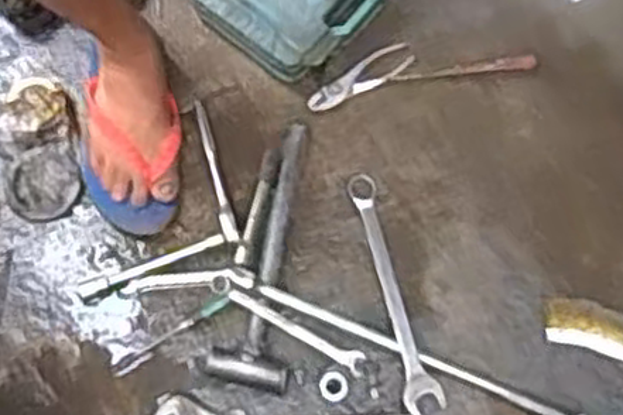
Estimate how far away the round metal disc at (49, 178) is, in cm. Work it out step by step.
Opposite edges: (45, 143), (45, 225)
Actual size parallel to the image plane ≈ 9.7 cm
Size in pixels = 225 - 143 = 82 px
Focal length ≈ 980 px
Distance = focal length · actual size / size in pixels = 980 · 9.7 / 82 = 115.9 cm
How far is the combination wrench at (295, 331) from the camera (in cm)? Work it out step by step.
Opposite edges: (226, 294), (364, 366)
Actual size parallel to the image plane ≈ 17.3 cm
Size in pixels = √((364 - 226)² + (366 - 294)²) = 156 px
Distance = focal length · actual size / size in pixels = 980 · 17.3 / 156 = 108.7 cm
